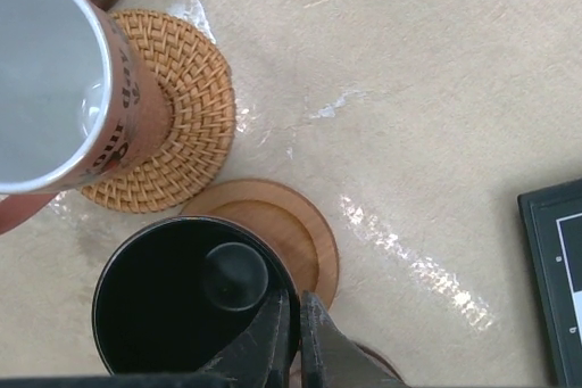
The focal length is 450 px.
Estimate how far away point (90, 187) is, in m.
0.226
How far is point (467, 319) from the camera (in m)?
0.232
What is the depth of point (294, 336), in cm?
13.6
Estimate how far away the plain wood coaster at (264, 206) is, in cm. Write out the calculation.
Actual span: about 7.4 cm
Opposite edges: (215, 187), (339, 269)
Span in the image = sqrt((339 - 215)^2 + (269 - 187)^2) = 149 px
Depth = focal length * actual span / span in the image = 450 * 7.4 / 149 = 22.3 cm
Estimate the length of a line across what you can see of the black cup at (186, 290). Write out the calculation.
Actual span: about 6.3 cm
Opposite edges: (94, 335), (270, 250)
Span in the image = sqrt((270 - 94)^2 + (335 - 250)^2) = 195 px
